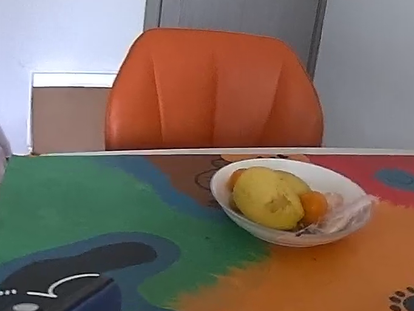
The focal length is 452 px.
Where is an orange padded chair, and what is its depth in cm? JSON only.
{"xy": [214, 89], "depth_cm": 99.5}
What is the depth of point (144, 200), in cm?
57.0
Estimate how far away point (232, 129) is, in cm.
101.6
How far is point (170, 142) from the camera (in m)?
0.96
